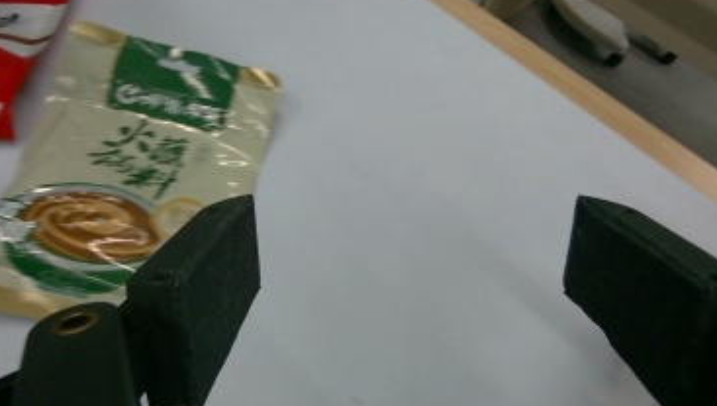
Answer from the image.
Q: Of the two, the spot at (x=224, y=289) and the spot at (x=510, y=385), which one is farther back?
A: the spot at (x=510, y=385)
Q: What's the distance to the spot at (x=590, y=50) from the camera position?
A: about 164.8 centimetres
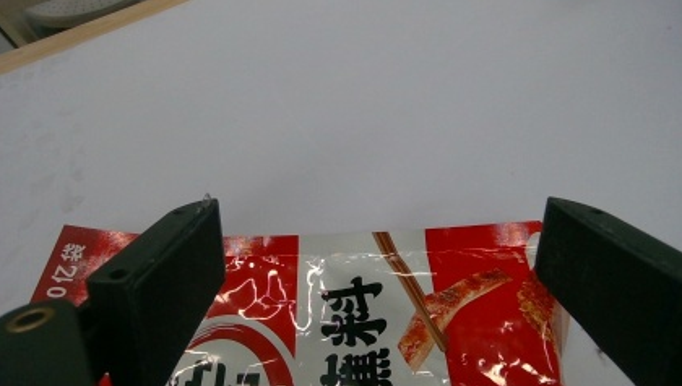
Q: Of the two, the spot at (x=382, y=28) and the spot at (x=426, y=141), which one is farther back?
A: the spot at (x=382, y=28)
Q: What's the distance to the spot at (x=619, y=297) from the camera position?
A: about 7.1 centimetres
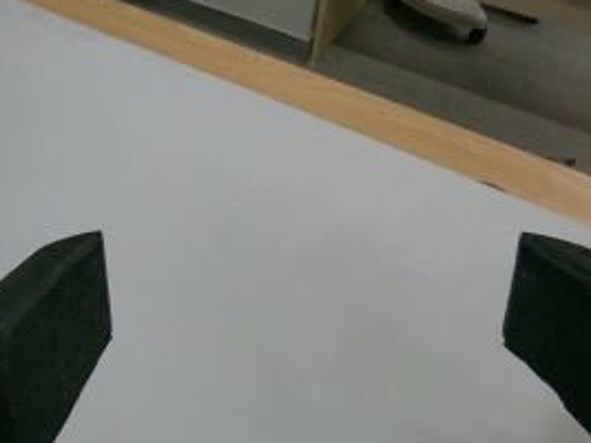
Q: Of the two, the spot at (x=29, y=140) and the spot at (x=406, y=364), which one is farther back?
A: the spot at (x=29, y=140)
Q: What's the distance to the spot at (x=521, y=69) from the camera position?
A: about 166.0 centimetres
